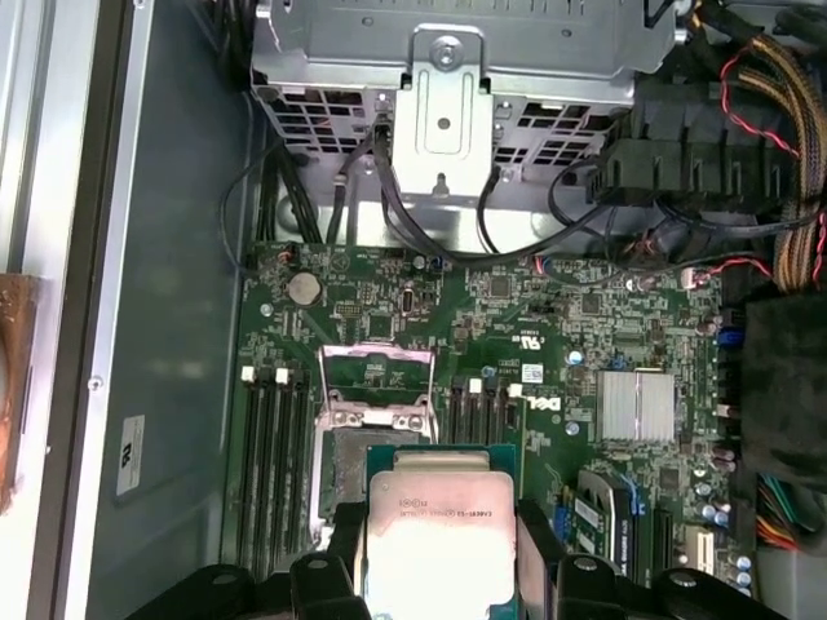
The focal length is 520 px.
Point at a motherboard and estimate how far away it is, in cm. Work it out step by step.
Position in the image: (371, 345)
Endpoints: (231, 410), (719, 422)
Size in pixels = sqrt((719 - 231)**2 + (422 - 410)**2) = 488 px
Physical size ~ 30.4 cm
Depth = focal length * physical size / size in pixels = 520 * 30.4 / 488 = 32.4 cm
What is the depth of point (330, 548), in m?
0.119
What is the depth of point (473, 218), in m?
0.344
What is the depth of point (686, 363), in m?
0.321
